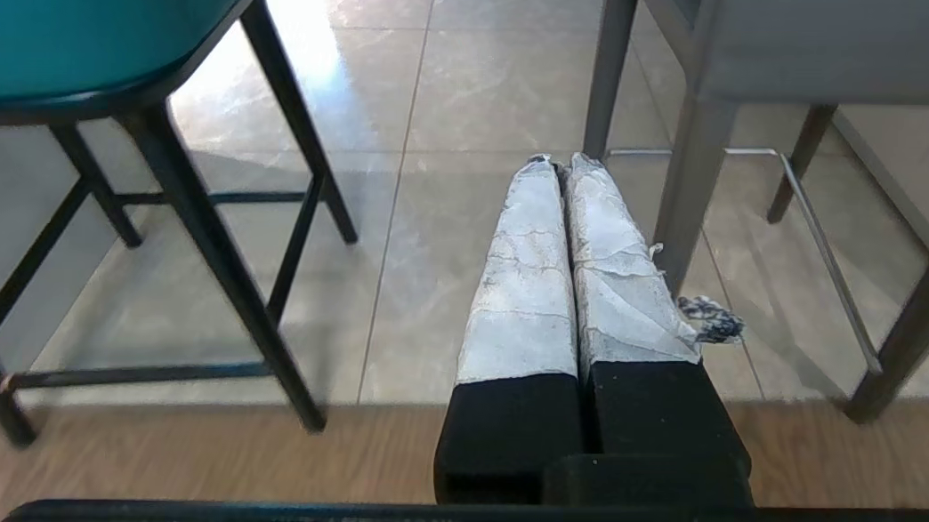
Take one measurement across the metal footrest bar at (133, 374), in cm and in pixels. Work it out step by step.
True size ≈ 32.5 cm
Opposite edges: (1, 382), (267, 367)
Size in pixels = √((267 − 1)² + (382 − 367)²) = 266 px
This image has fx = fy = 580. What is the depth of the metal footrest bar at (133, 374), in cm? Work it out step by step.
Distance = focal length × true size / size in pixels = 580 × 32.5 / 266 = 70.9 cm
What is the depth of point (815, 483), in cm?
76.0
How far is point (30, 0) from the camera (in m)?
0.38
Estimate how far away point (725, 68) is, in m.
0.45
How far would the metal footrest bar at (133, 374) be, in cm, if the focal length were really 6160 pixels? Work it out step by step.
Distance = focal length × true size / size in pixels = 6160 × 32.5 / 266 = 752.6 cm
